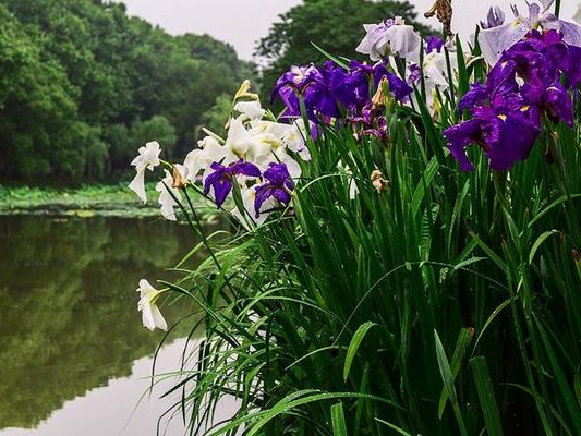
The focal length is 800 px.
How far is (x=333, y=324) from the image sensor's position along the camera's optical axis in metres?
1.58

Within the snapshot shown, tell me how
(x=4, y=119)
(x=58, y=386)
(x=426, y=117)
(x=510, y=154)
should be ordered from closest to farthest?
(x=510, y=154)
(x=426, y=117)
(x=58, y=386)
(x=4, y=119)

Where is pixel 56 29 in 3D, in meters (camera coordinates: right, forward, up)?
(-12.11, 41.35, 9.71)

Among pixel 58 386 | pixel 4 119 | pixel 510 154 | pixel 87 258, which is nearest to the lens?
pixel 510 154

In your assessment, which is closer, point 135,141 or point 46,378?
point 46,378

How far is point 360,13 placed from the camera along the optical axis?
3068 centimetres

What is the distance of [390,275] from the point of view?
1.52 metres

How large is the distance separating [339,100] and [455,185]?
427 millimetres

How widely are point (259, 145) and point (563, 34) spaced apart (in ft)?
2.79

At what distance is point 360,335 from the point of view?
4.41ft

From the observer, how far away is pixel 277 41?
3246 cm

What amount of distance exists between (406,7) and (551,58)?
2991cm

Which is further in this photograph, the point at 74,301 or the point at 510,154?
the point at 74,301

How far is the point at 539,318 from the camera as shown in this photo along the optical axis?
133 centimetres

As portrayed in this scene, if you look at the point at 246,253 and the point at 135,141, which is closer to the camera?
the point at 246,253

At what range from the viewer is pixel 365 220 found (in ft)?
6.39

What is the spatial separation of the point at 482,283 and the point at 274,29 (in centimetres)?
3188

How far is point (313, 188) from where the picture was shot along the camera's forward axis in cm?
203

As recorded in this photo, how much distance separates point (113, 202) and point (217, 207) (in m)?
21.9

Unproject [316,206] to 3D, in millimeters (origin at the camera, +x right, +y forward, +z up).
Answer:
(60, 1857, 26)

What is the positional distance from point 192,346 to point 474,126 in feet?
11.0

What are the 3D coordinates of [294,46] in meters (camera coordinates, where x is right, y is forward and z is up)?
(0.17, 31.24, 6.67)

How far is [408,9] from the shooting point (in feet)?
98.2
